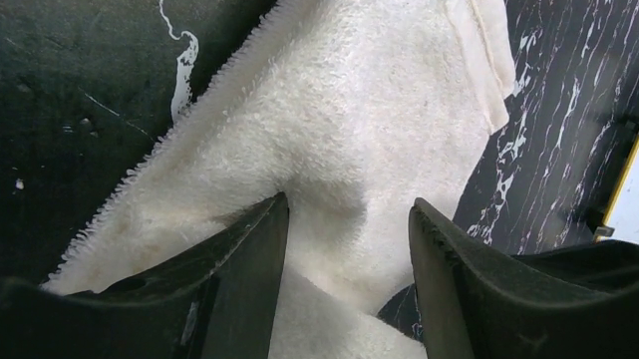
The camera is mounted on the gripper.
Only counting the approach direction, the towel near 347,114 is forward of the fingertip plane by 0.014 meters.
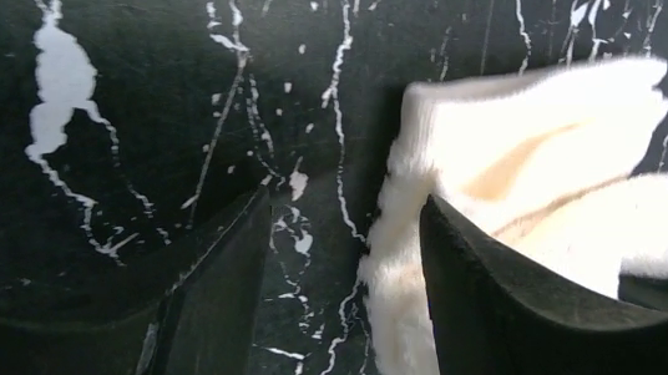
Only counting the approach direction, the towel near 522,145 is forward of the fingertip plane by 0.034 meters.
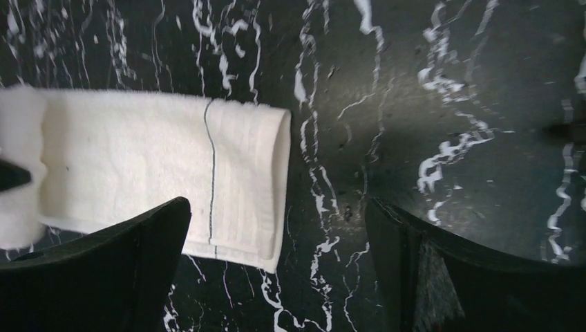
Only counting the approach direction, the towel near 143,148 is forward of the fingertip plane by 0.134 meters.
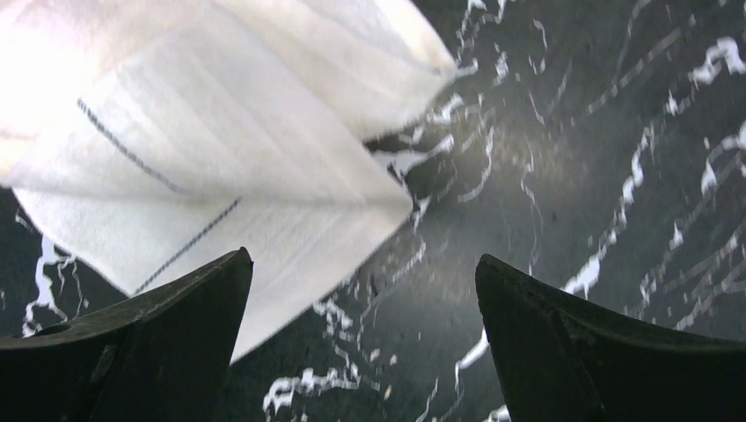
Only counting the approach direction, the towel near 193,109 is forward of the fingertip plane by 0.047 meters.
